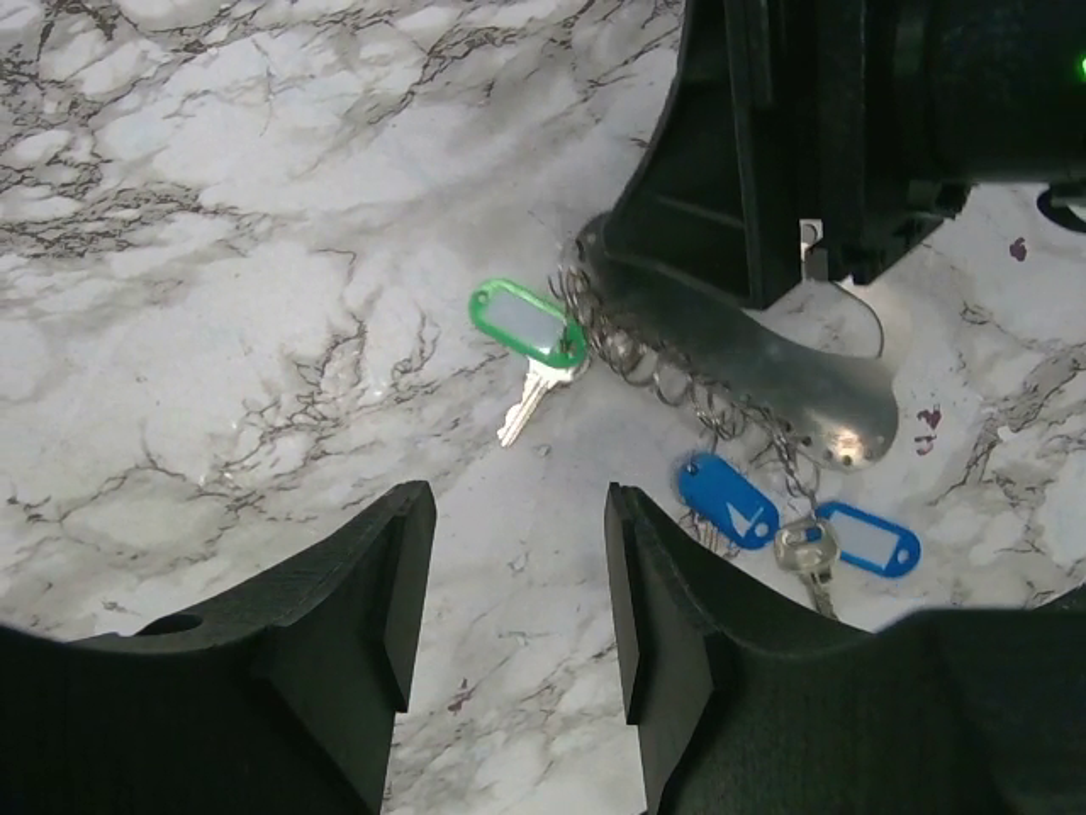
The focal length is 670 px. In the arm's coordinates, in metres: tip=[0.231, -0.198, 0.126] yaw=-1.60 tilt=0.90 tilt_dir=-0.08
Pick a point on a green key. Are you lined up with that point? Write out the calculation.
Green key: pixel (530, 323)
Where the gripper would land if lowered straight down: (512, 471)
Offset right in the picture ≈ 0.007 m
Offset up in the picture ≈ 0.058 m
Picture right, in the arm's axes = (cos(yaw), sin(yaw)) = (cos(-1.60), sin(-1.60)) = (-0.029, -1.000)
Picture up, in the arm's axes = (-sin(yaw), cos(yaw)) = (1.000, -0.029)
Move = offset right * picture right + offset up * picture up = 0.007 * (-0.029, -1.000) + 0.058 * (1.000, -0.029) = (0.058, -0.009) m
Target = tip + move = (0.231, -0.198) + (0.058, -0.009) = (0.289, -0.207) m
Length of the move = sqrt(0.058^2 + (-0.009)^2) = 0.059 m
Lined up (within 0.02 m)? 0.059 >= 0.02, so no
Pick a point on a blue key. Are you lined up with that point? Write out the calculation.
Blue key: pixel (715, 491)
Where the gripper would land if lowered straight down: (512, 471)
Offset right in the picture ≈ 0.080 m
Offset up in the picture ≈ -0.008 m
Picture right, in the arm's axes = (cos(yaw), sin(yaw)) = (cos(-1.60), sin(-1.60)) = (-0.029, -1.000)
Picture up, in the arm's axes = (-sin(yaw), cos(yaw)) = (1.000, -0.029)
Move = offset right * picture right + offset up * picture up = 0.080 * (-0.029, -1.000) + (-0.008) * (1.000, -0.029) = (-0.010, -0.080) m
Target = tip + move = (0.231, -0.198) + (-0.010, -0.080) = (0.221, -0.278) m
Length of the move = sqrt((-0.010)^2 + (-0.080)^2) = 0.081 m
Lined up (within 0.02 m)? 0.081 >= 0.02, so no
